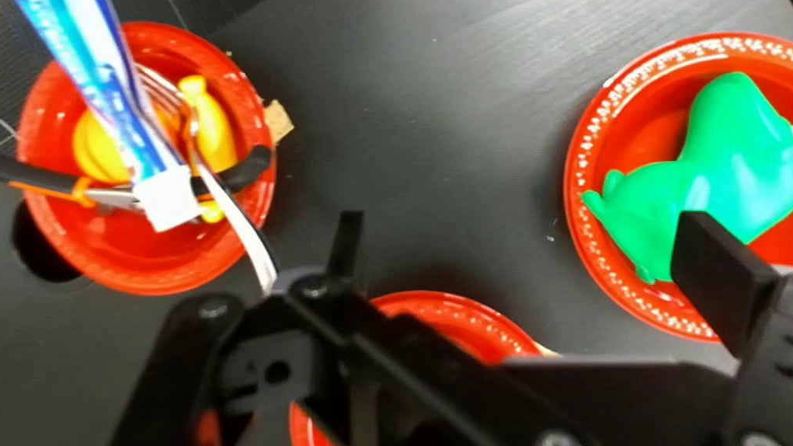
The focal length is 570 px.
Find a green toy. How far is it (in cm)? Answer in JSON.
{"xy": [735, 176], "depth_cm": 32.4}
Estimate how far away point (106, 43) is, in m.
0.321
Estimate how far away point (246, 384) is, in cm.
10.8
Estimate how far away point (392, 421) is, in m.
0.102
